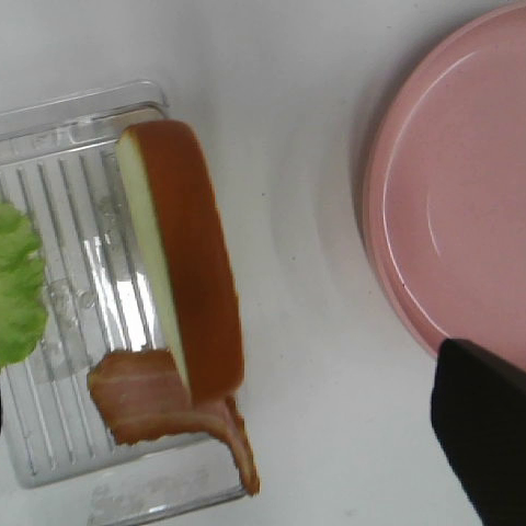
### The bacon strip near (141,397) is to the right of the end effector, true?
no

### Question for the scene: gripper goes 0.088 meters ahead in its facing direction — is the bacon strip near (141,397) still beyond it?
yes

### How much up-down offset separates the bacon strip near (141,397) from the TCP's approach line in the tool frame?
0.109 meters down

